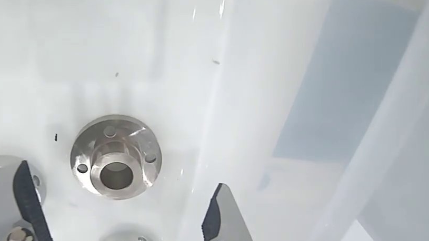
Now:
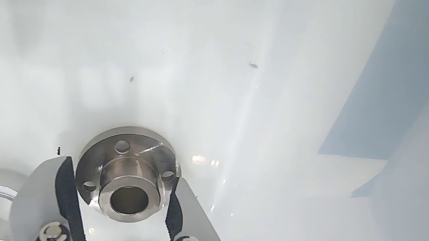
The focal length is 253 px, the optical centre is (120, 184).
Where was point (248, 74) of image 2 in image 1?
[211, 70]
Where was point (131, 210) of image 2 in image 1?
[119, 185]
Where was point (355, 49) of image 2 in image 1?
[298, 46]
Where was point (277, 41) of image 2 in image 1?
[232, 42]
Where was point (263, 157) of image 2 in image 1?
[232, 142]
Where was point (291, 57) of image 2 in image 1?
[245, 55]
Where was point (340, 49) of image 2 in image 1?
[286, 47]
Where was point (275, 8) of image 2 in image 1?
[228, 16]
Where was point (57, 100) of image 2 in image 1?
[55, 93]
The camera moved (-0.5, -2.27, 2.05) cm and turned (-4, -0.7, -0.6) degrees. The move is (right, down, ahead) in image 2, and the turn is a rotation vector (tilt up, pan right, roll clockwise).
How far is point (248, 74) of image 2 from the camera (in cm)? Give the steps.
Same point in image 1: (211, 70)
Lens distortion: small
With the camera's turn undone = (211, 70) rotated by (4, 0.7, 0.6) degrees = (219, 48)
Disparity in x = 219 - 248 = -29 px
Pixels from centre = 219 - 120 = 99 px
Depth = (focal length * move right - pixels from centre * move ahead) / disparity = (253 * (-0.5) - 99 * 2.05) / (-29) = (-126.5 - 202.95) / (-29) = -329.45 / (-29) = 11.4 cm
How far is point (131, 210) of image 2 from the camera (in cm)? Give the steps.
Same point in image 1: (119, 185)
Lens distortion: small
With the camera's turn undone = (119, 185) rotated by (4, 0.7, 0.6) degrees = (122, 167)
Disparity in y = 167 - 210 = -43 px
Pixels from centre = 167 - 184 = -17 px
Depth = (focal length * move down - pixels from centre * move ahead) / disparity = (253 * (-2.27) - (-17) * 2.05) / (-43) = (-574.31 - (-34.85)) / (-43) = -539.46 / (-43) = 12.5 cm
